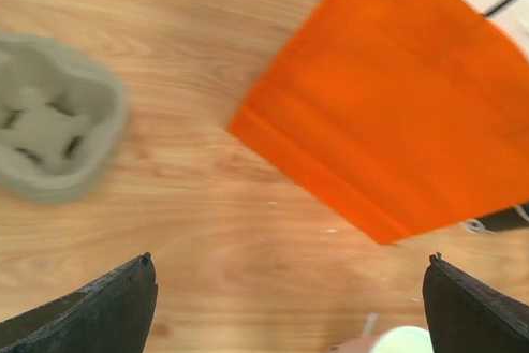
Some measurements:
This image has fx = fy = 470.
If the end effector travels 0.12 m straight along where it's pointed, does it stop short of the orange paper bag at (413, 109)? Write 1 for yes and 0 for no.
Answer:
1
Left or right: where is the orange paper bag relative to the jaws?
Answer:
My answer: right.
